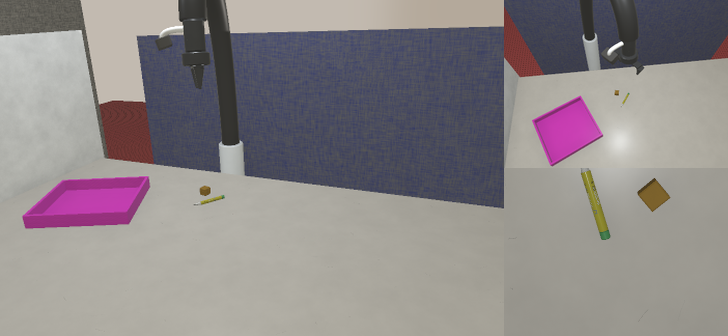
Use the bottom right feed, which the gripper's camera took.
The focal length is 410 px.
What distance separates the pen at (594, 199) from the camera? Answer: 38.9 centimetres
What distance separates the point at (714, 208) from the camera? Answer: 40.1 centimetres
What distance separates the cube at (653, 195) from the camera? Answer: 37.6 centimetres
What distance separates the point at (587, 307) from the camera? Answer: 43.3 centimetres
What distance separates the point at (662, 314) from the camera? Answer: 43.4 centimetres
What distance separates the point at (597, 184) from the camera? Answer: 39.4 centimetres
